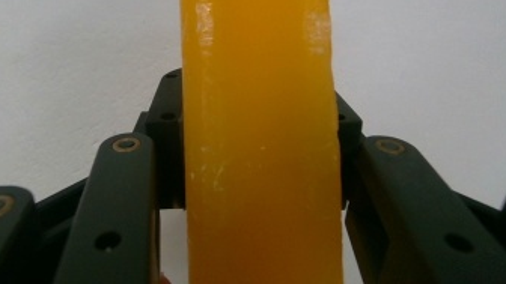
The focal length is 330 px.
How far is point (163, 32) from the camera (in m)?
0.157
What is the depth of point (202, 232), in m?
0.071
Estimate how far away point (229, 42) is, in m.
0.072
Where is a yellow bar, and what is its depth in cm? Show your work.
Pixel: (261, 116)
Edge pixels: (183, 105), (334, 101)
Size in the image = √((334 - 183)² + (105 - 101)²) = 151 px
Physical size ≈ 3.4 cm
Distance from the camera = focal length · physical size / size in the image = 330 · 3.4 / 151 = 7.4 cm
